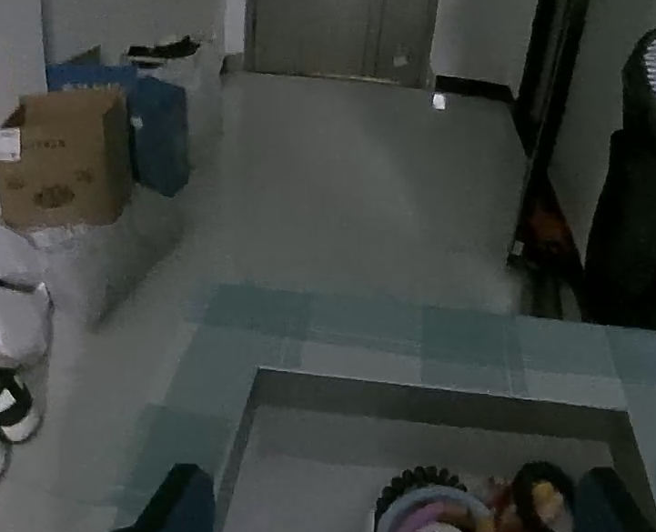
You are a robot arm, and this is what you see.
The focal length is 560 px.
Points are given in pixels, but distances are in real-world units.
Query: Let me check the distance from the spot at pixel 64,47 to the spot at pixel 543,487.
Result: I get 142.2 cm.
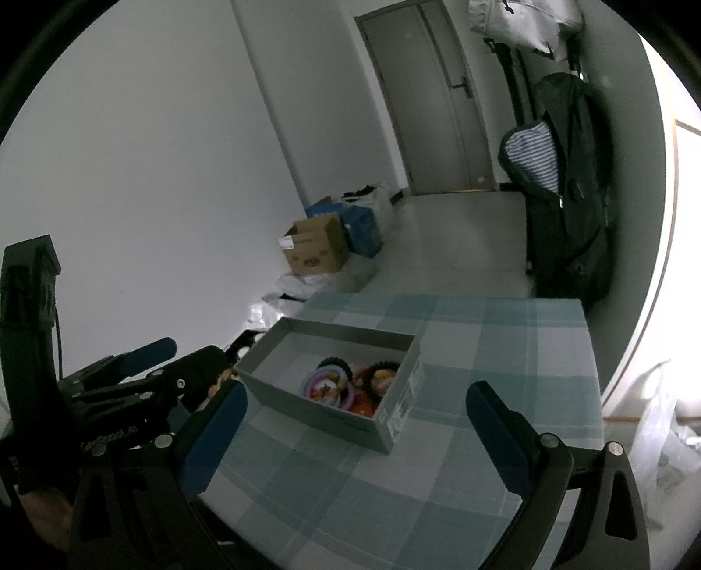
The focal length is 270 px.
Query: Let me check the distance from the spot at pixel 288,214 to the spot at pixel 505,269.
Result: I get 109.1 cm.
